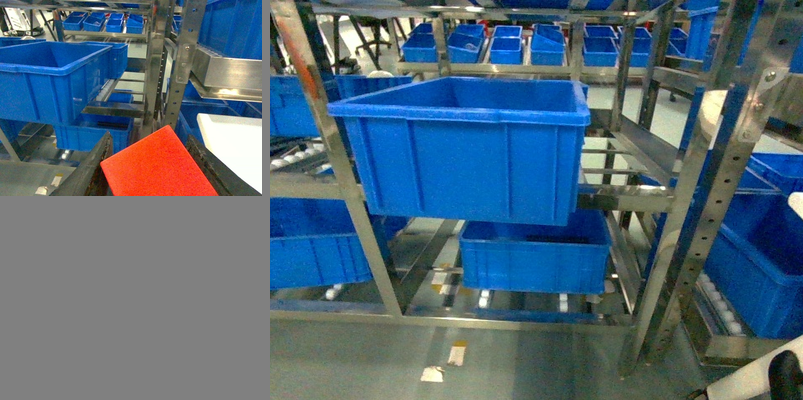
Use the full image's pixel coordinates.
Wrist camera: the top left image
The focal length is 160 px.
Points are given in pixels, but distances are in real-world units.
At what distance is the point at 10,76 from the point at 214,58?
0.480m

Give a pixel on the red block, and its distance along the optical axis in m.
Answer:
(157, 167), 0.068 m

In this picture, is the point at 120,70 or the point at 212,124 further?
the point at 120,70

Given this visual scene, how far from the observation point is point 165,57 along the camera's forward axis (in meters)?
1.081

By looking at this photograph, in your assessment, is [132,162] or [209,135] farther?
[209,135]

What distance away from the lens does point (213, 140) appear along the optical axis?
1.342 ft

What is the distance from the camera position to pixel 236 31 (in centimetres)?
42.1

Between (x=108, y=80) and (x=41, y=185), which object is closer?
(x=108, y=80)

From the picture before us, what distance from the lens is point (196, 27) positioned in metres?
0.447

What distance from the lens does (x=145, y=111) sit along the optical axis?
599mm

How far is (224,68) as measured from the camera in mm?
368

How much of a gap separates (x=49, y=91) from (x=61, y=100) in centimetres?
3.6

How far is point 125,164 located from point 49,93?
0.404m

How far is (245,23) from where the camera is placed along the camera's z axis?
0.387 metres

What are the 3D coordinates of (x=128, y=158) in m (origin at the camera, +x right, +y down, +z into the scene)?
(-0.003, 0.025, 0.070)

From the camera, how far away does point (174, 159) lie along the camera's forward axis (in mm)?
70

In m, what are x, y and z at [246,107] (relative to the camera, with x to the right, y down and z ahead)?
(0.724, 0.035, 1.056)

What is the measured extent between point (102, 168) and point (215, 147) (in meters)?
0.392
